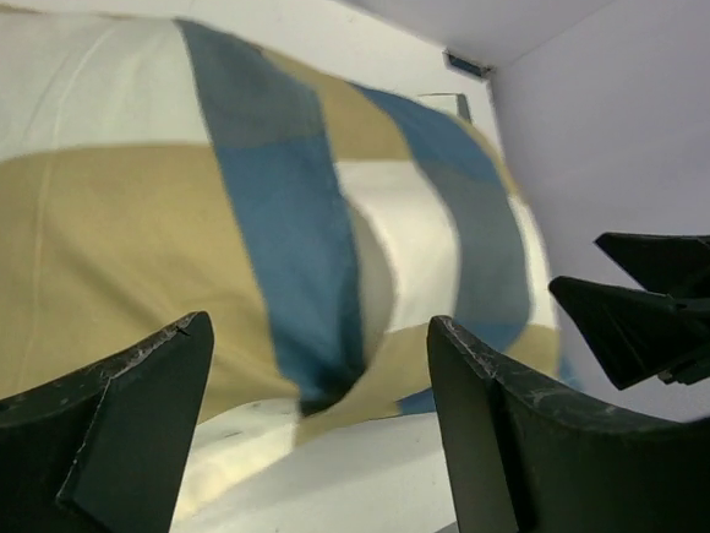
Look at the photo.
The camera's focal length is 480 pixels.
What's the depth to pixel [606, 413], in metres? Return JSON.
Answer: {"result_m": 0.075}
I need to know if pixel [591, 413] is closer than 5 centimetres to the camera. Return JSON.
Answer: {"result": false}
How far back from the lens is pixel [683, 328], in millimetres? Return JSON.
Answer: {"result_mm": 279}
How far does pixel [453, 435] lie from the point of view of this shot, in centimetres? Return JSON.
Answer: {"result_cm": 11.9}
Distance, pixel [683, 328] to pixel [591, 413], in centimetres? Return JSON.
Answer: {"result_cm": 25.5}
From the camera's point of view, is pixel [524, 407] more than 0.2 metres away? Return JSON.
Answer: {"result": false}
